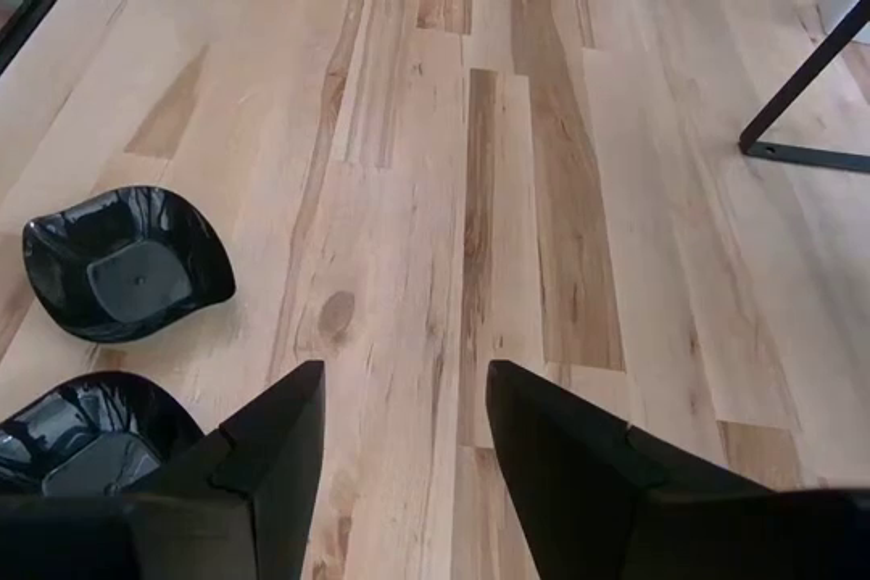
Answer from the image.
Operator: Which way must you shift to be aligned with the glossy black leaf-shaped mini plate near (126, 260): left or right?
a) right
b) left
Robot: b) left
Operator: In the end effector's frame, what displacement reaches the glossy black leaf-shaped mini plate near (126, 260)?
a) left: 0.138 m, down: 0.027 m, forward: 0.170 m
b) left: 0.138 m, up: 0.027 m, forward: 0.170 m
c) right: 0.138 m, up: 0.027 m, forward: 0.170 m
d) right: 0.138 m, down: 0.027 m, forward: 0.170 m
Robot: a) left: 0.138 m, down: 0.027 m, forward: 0.170 m
